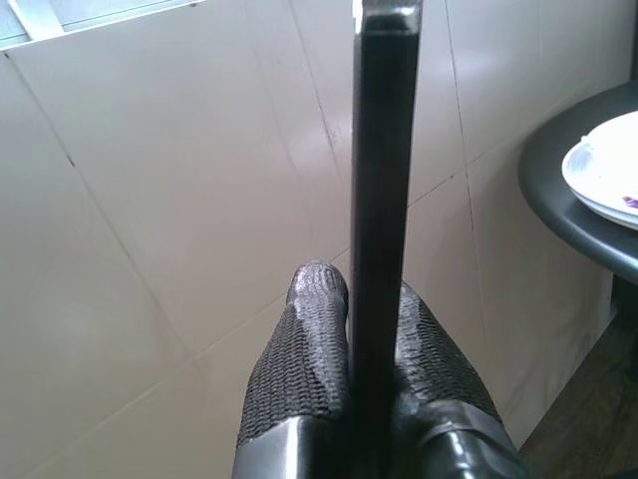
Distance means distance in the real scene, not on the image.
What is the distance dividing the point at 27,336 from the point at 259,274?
6.55 inches

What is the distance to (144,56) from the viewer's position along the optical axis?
25.8 centimetres

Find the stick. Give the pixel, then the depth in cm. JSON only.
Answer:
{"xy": [384, 200], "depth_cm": 5.7}

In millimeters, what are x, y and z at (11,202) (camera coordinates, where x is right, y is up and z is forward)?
(-179, 21, 233)

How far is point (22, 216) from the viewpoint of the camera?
0.238 meters

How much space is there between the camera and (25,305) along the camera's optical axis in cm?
24.9

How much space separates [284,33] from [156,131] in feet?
0.415

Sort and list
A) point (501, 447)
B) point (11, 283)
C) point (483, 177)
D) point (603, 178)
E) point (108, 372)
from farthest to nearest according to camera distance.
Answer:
1. point (483, 177)
2. point (603, 178)
3. point (108, 372)
4. point (11, 283)
5. point (501, 447)

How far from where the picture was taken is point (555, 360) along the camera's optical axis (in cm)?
84.8

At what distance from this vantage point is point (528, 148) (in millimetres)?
536

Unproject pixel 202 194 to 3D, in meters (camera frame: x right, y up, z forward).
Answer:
(-0.089, 0.033, 0.302)

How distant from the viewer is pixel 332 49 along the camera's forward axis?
34.3cm

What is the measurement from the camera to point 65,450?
0.283 meters

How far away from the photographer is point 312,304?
0.072 metres

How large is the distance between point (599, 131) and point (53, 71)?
0.444 m

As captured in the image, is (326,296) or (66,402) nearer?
(326,296)

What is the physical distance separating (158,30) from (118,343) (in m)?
0.215
